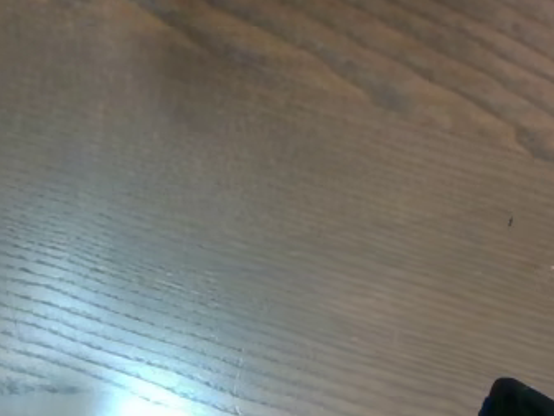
How far is the spot at pixel [289, 385] from where the picture was taken? I need it in m. Digits only.
0.288
How far is the spot at pixel [91, 154] from where the picture was taken? I need it in m. Digits only.
0.253
How far is the spot at pixel [289, 48] from where the picture was taken? I need it in m. Digits only.
0.262
How far is the spot at pixel [498, 241] from where the picture was taken? I need it in m. Digits only.
0.296
